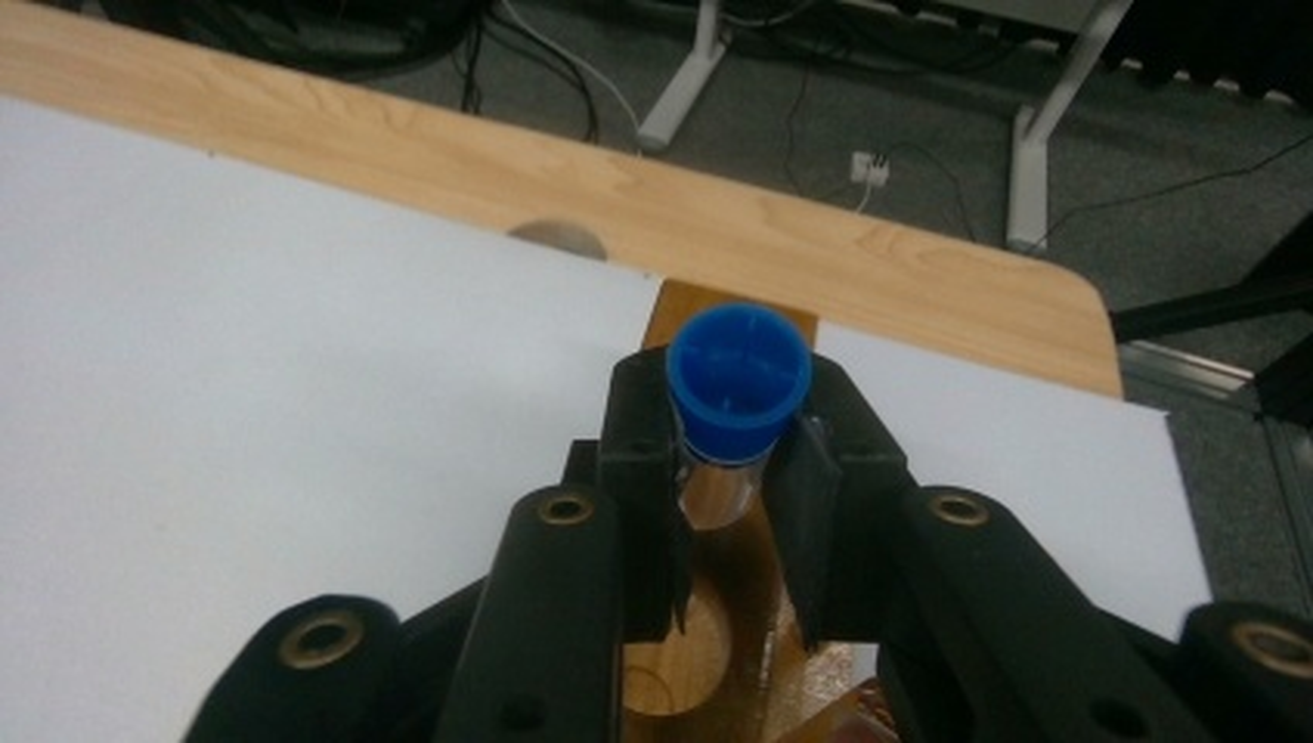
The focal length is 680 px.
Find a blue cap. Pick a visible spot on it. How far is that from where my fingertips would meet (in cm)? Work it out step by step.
Where the fingertips would meet: at (708, 410), depth ≈ 11.2 cm
Blue cap: at (735, 357), depth ≈ 8.7 cm
Forward = object depth - fingertip depth = 8.7 - 11.2 = -2.5 cm
Right of the fingertips ≈ 0.2 cm
Down from the fingertips ≈ -0.8 cm
Straight-line distance = √(forward² + right² + down²) = √((-2.5)² + 0.2² + (-0.8)²) = 2.6 cm
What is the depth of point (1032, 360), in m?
0.287
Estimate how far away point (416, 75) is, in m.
1.479
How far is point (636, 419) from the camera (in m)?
0.083
